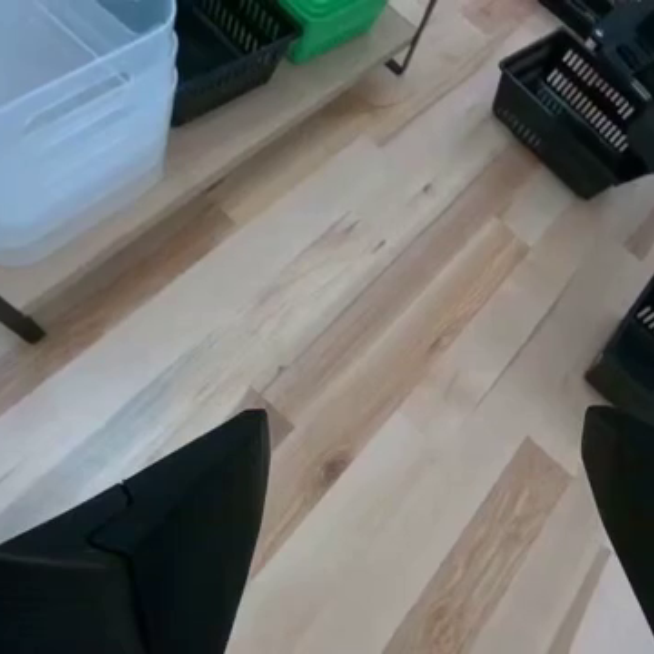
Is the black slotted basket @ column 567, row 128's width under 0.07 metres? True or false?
false
